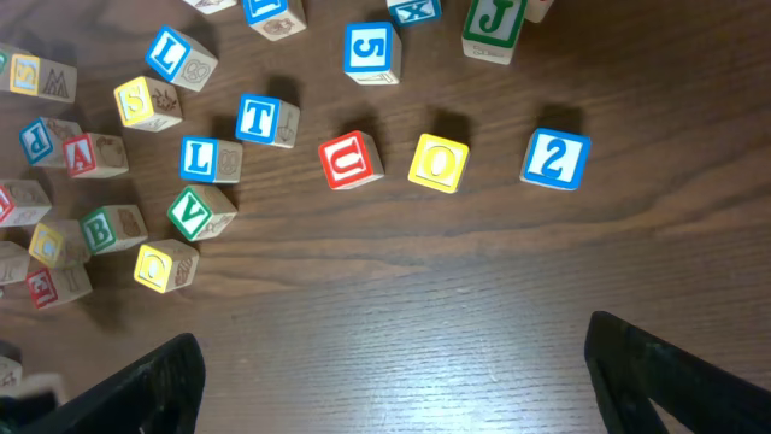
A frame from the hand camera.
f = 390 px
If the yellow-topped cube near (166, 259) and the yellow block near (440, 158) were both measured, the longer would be the yellow-topped cube.
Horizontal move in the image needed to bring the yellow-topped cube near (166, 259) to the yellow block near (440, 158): right.
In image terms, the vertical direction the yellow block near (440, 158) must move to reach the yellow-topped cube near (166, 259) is down.
